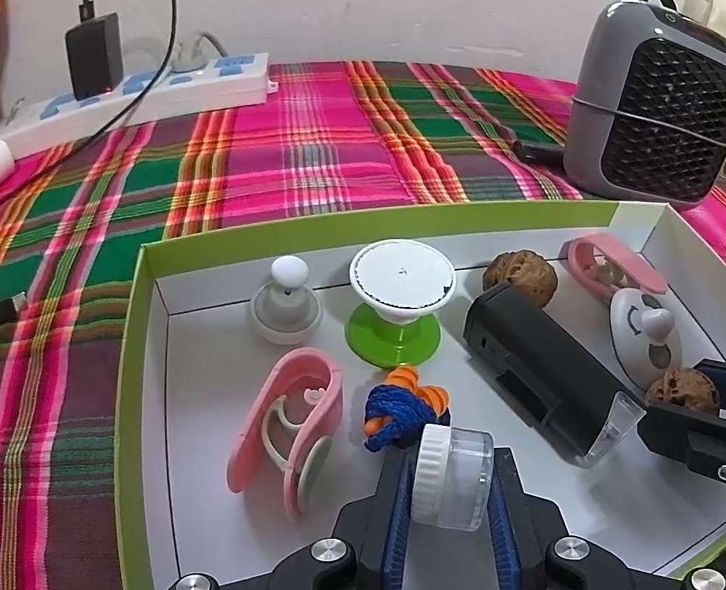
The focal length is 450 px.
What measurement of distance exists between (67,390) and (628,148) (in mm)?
299

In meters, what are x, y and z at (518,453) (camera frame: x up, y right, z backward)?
(-0.050, 0.049, -0.130)

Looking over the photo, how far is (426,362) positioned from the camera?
15.5cm

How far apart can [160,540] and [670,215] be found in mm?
251

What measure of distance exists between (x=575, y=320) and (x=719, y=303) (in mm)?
78

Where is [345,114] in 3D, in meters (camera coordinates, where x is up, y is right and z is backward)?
(0.133, -0.017, -0.315)

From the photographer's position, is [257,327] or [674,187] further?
[674,187]

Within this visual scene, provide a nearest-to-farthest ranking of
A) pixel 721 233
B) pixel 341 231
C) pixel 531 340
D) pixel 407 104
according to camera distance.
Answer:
pixel 531 340 < pixel 341 231 < pixel 721 233 < pixel 407 104

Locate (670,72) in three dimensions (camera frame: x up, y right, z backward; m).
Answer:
(0.131, 0.159, -0.182)

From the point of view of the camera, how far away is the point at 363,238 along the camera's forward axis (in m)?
0.165

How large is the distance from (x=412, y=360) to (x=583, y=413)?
5.9 centimetres

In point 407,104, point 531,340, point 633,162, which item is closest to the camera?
point 531,340

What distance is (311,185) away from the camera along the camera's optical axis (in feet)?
0.759

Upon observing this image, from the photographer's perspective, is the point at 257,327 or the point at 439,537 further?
the point at 257,327

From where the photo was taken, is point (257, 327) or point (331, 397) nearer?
point (331, 397)

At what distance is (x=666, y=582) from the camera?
5.6 cm

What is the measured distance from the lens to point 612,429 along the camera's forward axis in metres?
0.110

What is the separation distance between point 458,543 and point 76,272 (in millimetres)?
201

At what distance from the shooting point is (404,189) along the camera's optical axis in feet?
0.774

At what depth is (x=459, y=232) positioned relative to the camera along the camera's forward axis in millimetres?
173

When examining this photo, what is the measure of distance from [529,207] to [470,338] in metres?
0.065

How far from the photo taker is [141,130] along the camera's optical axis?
0.981 ft

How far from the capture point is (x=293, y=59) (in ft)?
1.533
